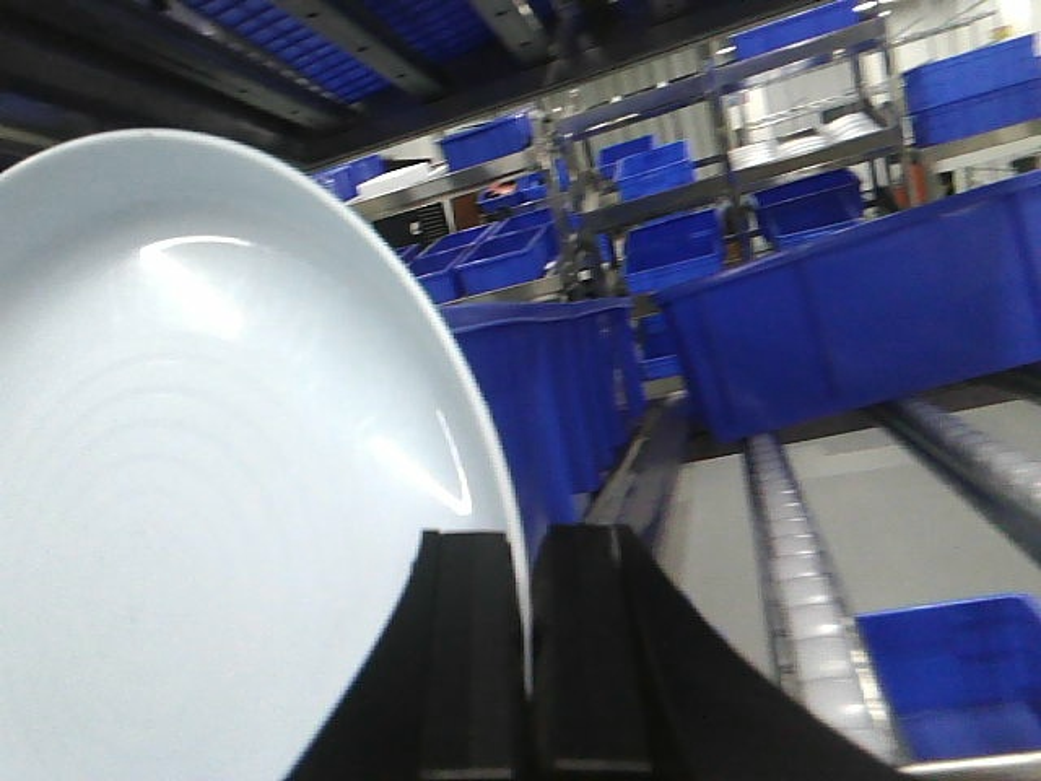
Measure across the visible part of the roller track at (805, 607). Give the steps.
Actual size ≈ 4.5 cm
Endpoints: (766, 622), (844, 593)
Size in the image = √((844 − 766)² + (622 − 593)²) = 83 px
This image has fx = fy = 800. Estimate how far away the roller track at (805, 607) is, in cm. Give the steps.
Depth = focal length × actual size / size in the image = 800 × 4.5 / 83 = 43.4 cm
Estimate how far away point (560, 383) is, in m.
0.627
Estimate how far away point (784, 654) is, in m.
0.388
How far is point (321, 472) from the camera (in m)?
0.160
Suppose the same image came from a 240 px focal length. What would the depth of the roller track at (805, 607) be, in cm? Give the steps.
Depth = focal length × actual size / size in the image = 240 × 4.5 / 83 = 13.0 cm
